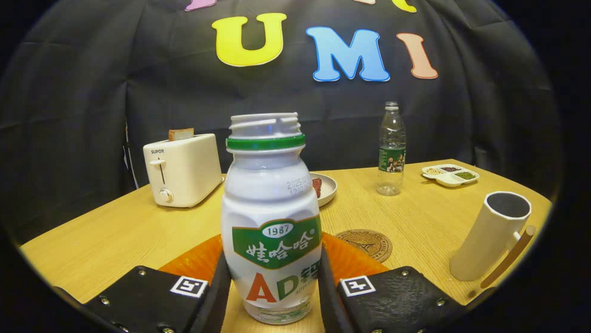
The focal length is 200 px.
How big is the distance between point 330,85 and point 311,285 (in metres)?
0.72

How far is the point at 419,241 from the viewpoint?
195 mm

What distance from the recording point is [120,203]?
34.1cm

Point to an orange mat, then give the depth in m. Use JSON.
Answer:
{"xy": [194, 259], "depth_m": 0.089}

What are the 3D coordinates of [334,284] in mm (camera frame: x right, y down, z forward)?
(20, 63, 75)

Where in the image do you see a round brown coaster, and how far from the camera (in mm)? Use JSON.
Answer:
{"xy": [365, 244], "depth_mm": 208}

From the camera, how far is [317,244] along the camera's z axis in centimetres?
9.9

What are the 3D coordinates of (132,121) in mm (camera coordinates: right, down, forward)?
(-692, -213, 608)

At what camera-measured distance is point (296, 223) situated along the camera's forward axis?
0.282ft

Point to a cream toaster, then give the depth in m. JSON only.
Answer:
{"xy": [182, 169], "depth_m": 0.335}

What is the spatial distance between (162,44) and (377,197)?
1.02 metres

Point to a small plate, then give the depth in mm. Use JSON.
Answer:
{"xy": [326, 187], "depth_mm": 415}

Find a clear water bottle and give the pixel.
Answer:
[391, 151]

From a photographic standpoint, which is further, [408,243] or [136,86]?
[136,86]

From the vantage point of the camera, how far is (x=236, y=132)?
0.283ft

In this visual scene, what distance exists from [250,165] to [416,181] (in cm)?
49.5

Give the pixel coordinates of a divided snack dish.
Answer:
(450, 174)

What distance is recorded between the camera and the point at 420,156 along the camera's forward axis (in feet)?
2.40

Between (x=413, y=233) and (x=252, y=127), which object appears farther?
(x=413, y=233)

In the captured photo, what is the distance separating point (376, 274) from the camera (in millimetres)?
72

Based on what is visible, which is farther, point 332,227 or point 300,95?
point 300,95

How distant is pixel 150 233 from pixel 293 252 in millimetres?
277

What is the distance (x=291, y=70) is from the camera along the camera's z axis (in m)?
0.65
